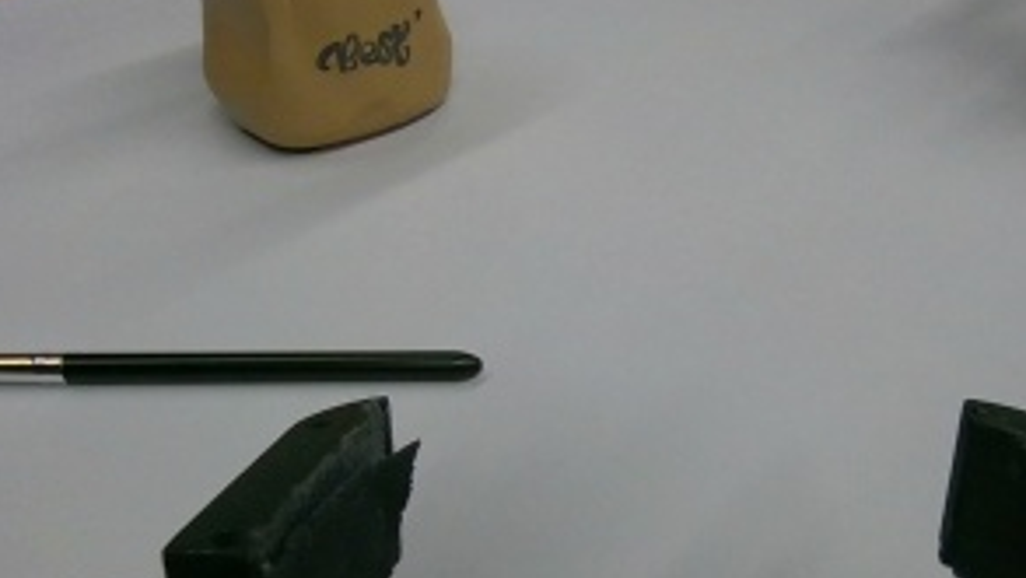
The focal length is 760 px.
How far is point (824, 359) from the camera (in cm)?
22.2
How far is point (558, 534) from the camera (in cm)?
17.8
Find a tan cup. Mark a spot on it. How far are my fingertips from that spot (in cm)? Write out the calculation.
Where the fingertips would meet: pixel (670, 446), depth ≈ 11.4 cm
Tan cup: pixel (323, 43), depth ≈ 23.7 cm
Ahead = object depth - fingertip depth = 23.7 - 11.4 = 12.3 cm
Right of the fingertips ≈ -9.8 cm
Down from the fingertips ≈ -11.8 cm
Straight-line distance = sqrt(ahead^2 + right^2 + down^2) = sqrt(12.3^2 + (-9.8)^2 + (-11.8)^2) = 19.7 cm
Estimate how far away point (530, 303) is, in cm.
22.6
